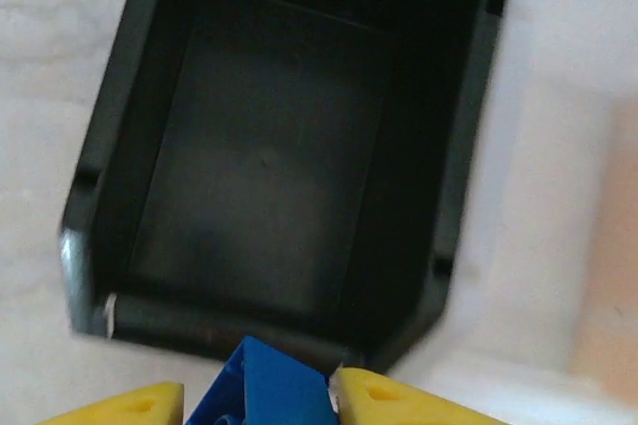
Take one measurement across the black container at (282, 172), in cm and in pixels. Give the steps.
True size ≈ 11.8 cm
Edge pixels: (99, 93), (470, 166)
Size in pixels = √((470 - 99)² + (166 - 93)²) = 378 px
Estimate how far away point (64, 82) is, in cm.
21.8
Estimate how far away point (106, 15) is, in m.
0.222
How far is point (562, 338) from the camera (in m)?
0.231
